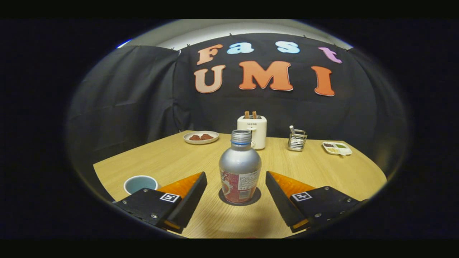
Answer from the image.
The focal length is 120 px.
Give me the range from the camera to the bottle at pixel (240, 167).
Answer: 0.169 m from the camera.
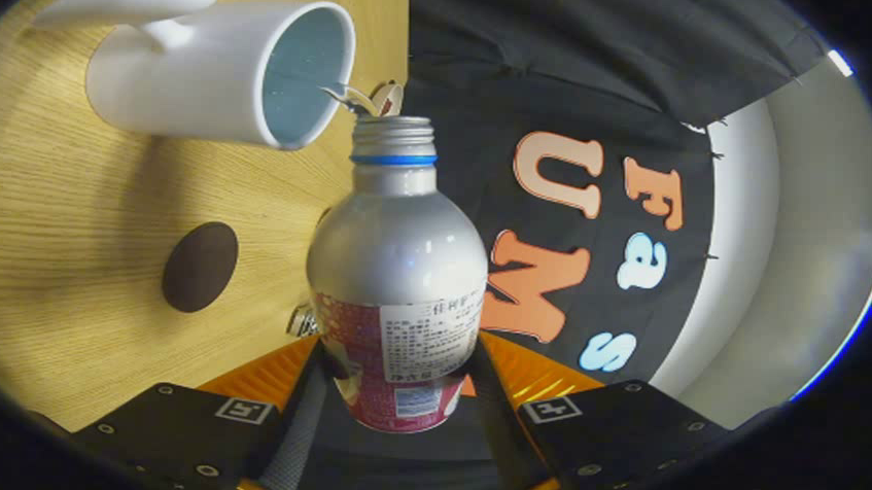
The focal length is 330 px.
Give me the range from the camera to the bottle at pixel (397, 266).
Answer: 0.095 m from the camera.
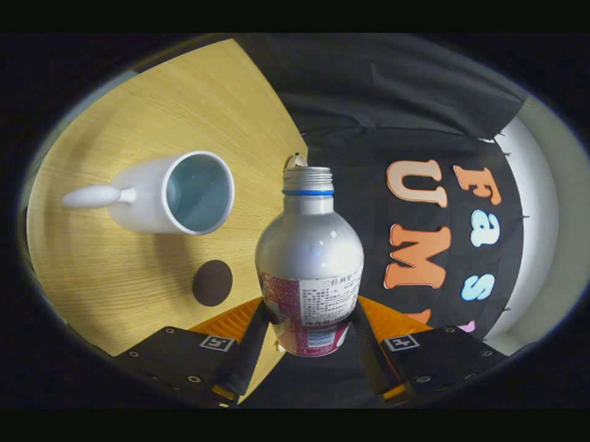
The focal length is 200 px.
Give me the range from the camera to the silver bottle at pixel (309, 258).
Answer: 0.095 m from the camera.
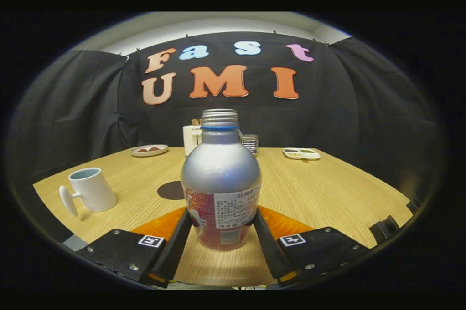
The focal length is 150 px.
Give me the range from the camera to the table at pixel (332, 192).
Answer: 0.261 m from the camera.
